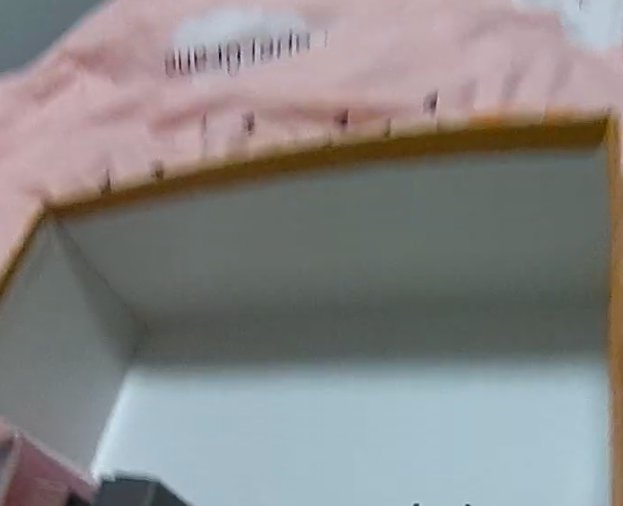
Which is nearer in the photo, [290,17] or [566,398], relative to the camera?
[566,398]

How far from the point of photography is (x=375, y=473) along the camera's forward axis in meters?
0.29

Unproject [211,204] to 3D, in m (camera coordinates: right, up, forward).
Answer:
(-0.049, 0.025, 0.329)

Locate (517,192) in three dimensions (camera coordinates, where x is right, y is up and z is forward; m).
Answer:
(0.086, 0.027, 0.275)

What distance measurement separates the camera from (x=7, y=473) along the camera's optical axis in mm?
258

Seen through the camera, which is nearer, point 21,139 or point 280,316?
point 280,316

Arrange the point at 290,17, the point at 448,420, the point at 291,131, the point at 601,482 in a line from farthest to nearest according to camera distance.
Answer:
the point at 290,17
the point at 291,131
the point at 448,420
the point at 601,482

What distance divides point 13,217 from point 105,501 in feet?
0.98

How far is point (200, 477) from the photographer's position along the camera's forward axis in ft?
1.08

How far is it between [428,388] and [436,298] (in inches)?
1.98

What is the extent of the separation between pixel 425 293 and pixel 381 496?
4.26 inches

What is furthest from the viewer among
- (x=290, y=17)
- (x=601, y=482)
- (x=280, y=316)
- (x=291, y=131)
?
(x=290, y=17)

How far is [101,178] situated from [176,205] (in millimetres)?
211

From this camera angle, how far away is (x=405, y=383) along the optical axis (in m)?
0.32

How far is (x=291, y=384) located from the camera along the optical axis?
1.145 feet

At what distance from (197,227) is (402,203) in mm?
109

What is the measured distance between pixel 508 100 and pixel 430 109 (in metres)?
0.07

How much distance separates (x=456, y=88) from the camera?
55.3 cm

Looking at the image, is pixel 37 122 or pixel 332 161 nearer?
pixel 332 161

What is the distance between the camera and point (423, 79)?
56.8 centimetres

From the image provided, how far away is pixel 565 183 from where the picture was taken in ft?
0.86

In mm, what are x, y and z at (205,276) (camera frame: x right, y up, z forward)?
(-59, -12, 373)

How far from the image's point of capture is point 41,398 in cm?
34.8
